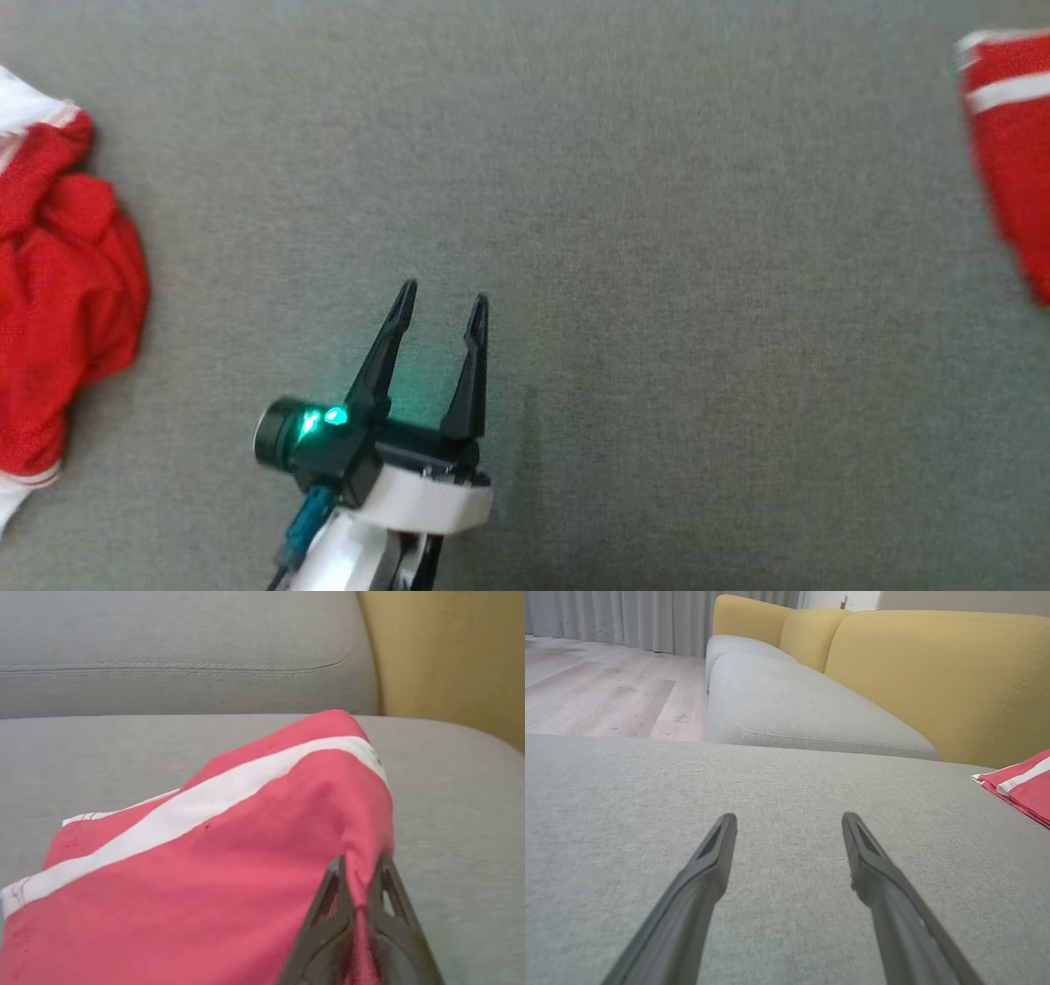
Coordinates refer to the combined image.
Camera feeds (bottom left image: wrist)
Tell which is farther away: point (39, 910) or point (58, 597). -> point (58, 597)
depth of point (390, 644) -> around 437 millimeters
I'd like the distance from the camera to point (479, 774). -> around 272 millimeters
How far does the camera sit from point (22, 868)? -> around 225 millimeters
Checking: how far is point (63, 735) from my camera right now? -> around 318 millimeters
